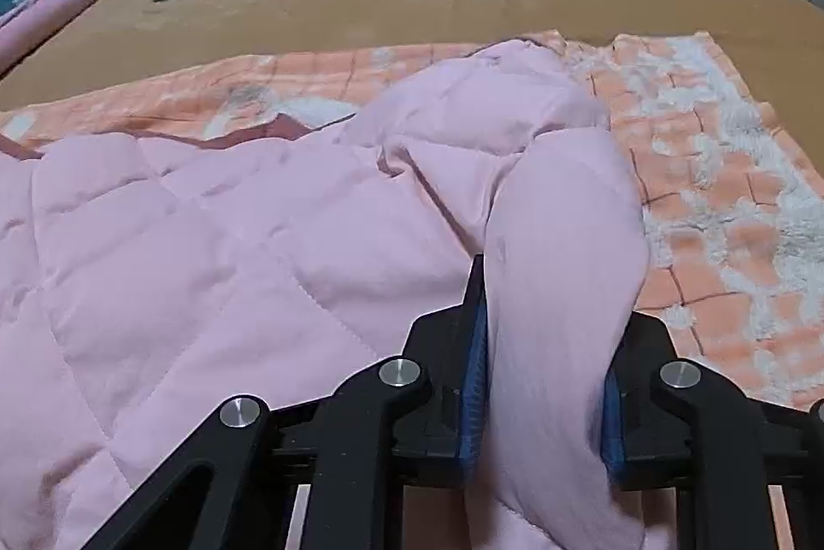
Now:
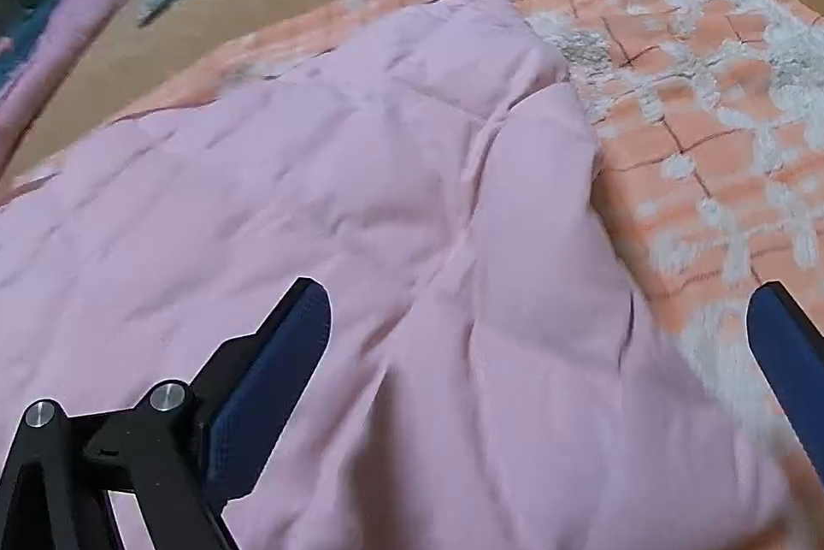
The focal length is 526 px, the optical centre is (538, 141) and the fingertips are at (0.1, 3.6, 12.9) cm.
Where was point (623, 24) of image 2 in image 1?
[648, 160]
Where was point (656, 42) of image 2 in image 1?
[677, 187]
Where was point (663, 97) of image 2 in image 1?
[675, 245]
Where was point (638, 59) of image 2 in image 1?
[657, 202]
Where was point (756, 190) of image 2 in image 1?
[746, 354]
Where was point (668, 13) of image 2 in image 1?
[690, 156]
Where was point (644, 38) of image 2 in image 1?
[665, 180]
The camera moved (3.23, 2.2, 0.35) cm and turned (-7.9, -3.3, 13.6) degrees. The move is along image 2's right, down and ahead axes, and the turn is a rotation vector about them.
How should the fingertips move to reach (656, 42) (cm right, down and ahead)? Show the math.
In image 1: (677, 187)
Lens distortion: small
With the camera's turn undone = (677, 187) rotated by (7.9, 3.3, -13.6) degrees = (708, 77)
Disparity in x = 708 - 656 = 52 px
Pixels from centre = 708 - 538 = 170 px
Depth = (focal length · move right - pixels from centre · move ahead) / disparity = (526 · 3.23 - 170 · 0.35) / 52 = (1698.98 - 59.5) / 52 = 1639.48 / 52 = 31.5 cm
Right of the camera ≈ 7.3 cm
Down from the camera ≈ -6.1 cm
Offset = (right, down, depth) - fingertips = (7.3, -6.1, 31.5) - (0.1, 3.6, 12.9) = (7.2, -9.7, 18.6) cm
Between the fingers? no
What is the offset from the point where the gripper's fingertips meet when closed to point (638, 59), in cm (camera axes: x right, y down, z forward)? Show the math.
In image 1: (657, 202)
Lens distortion: small
With the camera's turn undone = (657, 202) rotated by (7.9, 3.3, -13.6) degrees = (691, 97)
Disparity in x = 691 - 638 = 53 px
Pixels from centre = 691 - 538 = 153 px
Depth = (focal length · move right - pixels from centre · move ahead) / disparity = (526 · 3.23 - 153 · 0.35) / 53 = (1698.98 - 53.55) / 53 = 1645.43 / 53 = 31.0 cm
Right of the camera ≈ 6.1 cm
Down from the camera ≈ -5.0 cm
Offset = (right, down, depth) - fingertips = (6.1, -5.0, 31.0) - (0.1, 3.6, 12.9) = (6.0, -8.6, 18.1) cm
Between the fingers? no
